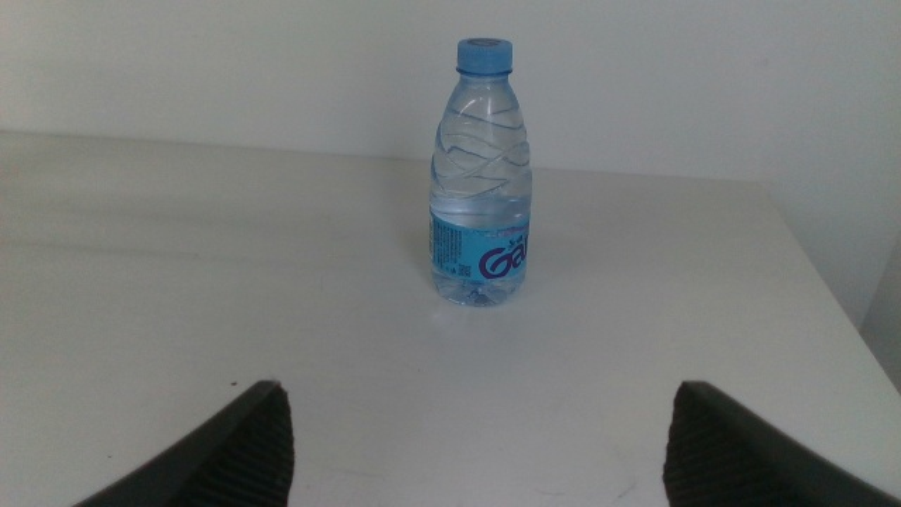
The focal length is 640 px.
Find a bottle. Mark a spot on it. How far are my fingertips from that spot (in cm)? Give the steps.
Where the fingertips would meet: pixel (486, 422), depth ≈ 11.9 cm
Bottle: pixel (480, 196), depth ≈ 38.2 cm
Forward = object depth − fingertip depth = 38.2 − 11.9 = 26.3 cm
Right of the fingertips ≈ 1.1 cm
Down from the fingertips ≈ -6.5 cm
Straight-line distance = √(forward² + right² + down²) = √(26.3² + 1.1² + (-6.5)²) = 27.1 cm
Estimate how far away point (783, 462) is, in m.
0.085
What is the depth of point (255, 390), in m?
0.110
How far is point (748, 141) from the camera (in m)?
0.599
